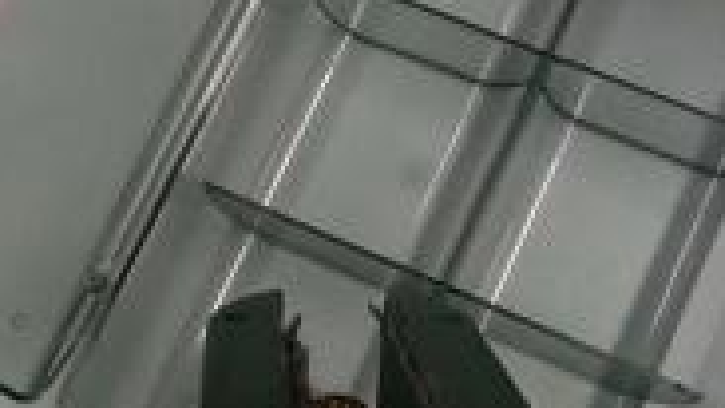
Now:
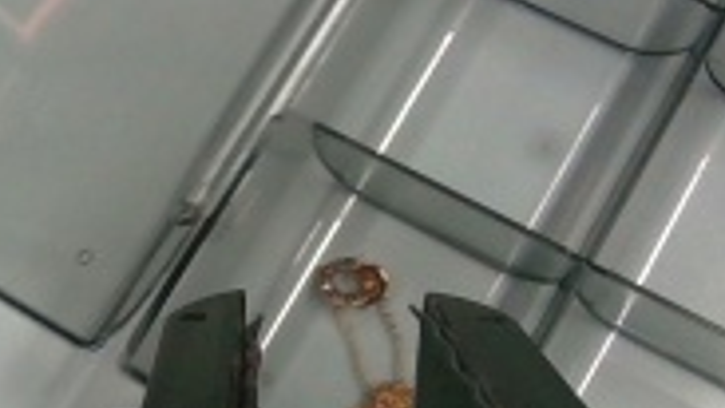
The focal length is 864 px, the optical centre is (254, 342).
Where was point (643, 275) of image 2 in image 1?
[505, 282]
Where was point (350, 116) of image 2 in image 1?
[243, 164]
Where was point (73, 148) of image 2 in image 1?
[5, 212]
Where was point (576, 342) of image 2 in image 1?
hidden
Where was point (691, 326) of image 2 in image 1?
[533, 331]
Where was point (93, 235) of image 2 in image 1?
[30, 289]
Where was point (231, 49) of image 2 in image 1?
[135, 110]
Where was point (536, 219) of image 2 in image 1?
[410, 241]
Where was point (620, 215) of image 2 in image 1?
[481, 231]
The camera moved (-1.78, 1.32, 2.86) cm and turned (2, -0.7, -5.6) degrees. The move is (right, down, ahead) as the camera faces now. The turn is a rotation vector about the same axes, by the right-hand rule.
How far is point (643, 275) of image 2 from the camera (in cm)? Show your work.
Same point in image 1: (505, 282)
Lens distortion: small
Without the rotation = (505, 282) rotated by (-2, 0.7, 5.6) degrees = (519, 337)
Shift in x = 519 - 643 = -124 px
Pixels from centre = 519 - 254 = 265 px
Depth = (focal length * move right - pixels from centre * move ahead) / shift = (864 * (-1.78) - 265 * 2.86) / (-124) = (-1537.92 - 757.9) / (-124) = -2295.82 / (-124) = 18.5 cm
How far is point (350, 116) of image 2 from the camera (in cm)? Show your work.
Same point in image 1: (243, 164)
Lens distortion: small
Without the rotation = (243, 164) rotated by (-2, 0.7, 5.6) degrees = (269, 195)
Shift in x = 269 - 350 = -81 px
Pixels from centre = 269 - 254 = 15 px
Depth = (focal length * move right - pixels from centre * move ahead) / shift = (864 * (-1.78) - 15 * 2.86) / (-81) = (-1537.92 - 42.9) / (-81) = -1580.82 / (-81) = 19.5 cm
